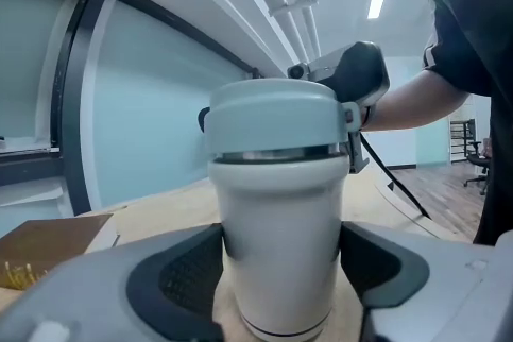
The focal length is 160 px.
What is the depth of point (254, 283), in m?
0.076
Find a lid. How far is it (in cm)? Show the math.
Location: (254, 114)
Edge pixels: (272, 79), (277, 149)
Apparent span = √((277 - 272)² + (149 - 79)²) = 70 px
Physical span ≈ 2.9 cm
Depth = focal length · physical span / apparent span = 160 · 2.9 / 70 = 6.6 cm
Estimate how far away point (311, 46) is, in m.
1.814
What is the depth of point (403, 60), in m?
2.769
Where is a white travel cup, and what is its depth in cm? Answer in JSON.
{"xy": [275, 134], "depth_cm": 6.2}
